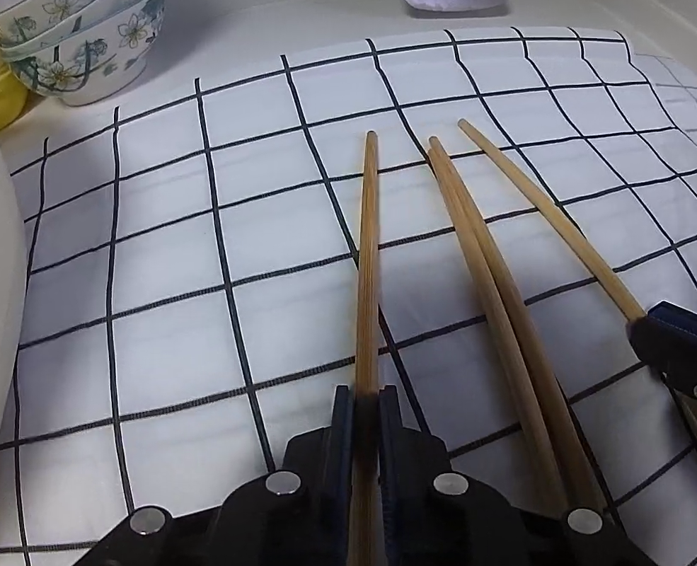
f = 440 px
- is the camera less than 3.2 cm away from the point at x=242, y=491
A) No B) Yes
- A
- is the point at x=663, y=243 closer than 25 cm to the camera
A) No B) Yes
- B
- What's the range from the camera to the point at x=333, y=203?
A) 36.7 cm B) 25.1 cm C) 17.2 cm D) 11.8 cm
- C
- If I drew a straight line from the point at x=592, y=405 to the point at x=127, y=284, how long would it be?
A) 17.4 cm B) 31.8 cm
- A
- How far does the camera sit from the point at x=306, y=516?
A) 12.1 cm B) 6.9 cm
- B
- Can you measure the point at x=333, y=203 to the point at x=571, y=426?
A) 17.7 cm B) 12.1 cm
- B
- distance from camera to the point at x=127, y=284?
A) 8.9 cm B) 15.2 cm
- B
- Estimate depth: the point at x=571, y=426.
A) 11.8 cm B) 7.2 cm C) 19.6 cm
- A
